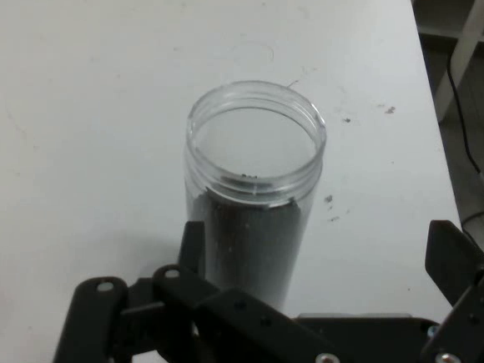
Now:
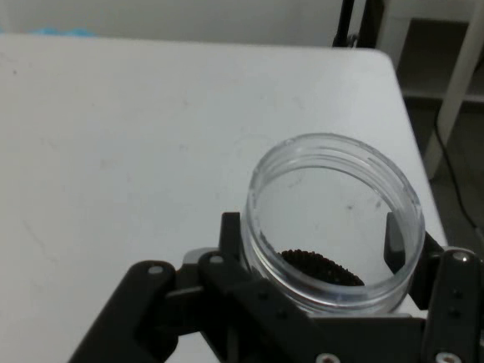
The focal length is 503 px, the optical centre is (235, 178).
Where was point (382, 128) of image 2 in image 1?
[390, 43]
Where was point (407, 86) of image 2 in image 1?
[423, 22]
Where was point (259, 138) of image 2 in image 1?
[258, 47]
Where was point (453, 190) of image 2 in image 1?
[460, 135]
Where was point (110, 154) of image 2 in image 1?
[101, 55]
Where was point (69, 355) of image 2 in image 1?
[48, 243]
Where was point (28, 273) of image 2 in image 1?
[9, 164]
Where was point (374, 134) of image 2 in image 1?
[381, 49]
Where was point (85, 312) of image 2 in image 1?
[66, 204]
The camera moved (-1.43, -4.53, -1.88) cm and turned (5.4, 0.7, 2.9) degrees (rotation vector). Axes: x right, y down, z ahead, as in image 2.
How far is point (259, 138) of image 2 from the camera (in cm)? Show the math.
Same point in image 1: (258, 47)
Lens distortion: small
Corrected for the turn = (258, 47) rotated by (-5.4, -0.7, -2.9) degrees = (246, 96)
Shift in y = 96 - 138 = -42 px
Pixels from centre = 96 - 178 = -82 px
Depth = (focal length * move down - pixels from centre * move ahead) / shift = (503 * (-4.53) - (-82) * (-1.88)) / (-42) = (-2278.59 - 154.16) / (-42) = -2432.75 / (-42) = 57.9 cm
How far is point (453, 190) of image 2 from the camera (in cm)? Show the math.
Same point in image 1: (460, 135)
Lens distortion: small
Corrected for the turn = (460, 135) rotated by (-5.4, -0.7, -2.9) degrees = (450, 172)
Shift in y = 172 - 190 = -18 px
Pixels from centre = 172 - 178 = -6 px
Depth = (focal length * move down - pixels from centre * move ahead) / shift = (503 * (-4.53) - (-6) * (-1.88)) / (-18) = (-2278.59 - 11.28) / (-18) = -2289.87 / (-18) = 127.2 cm
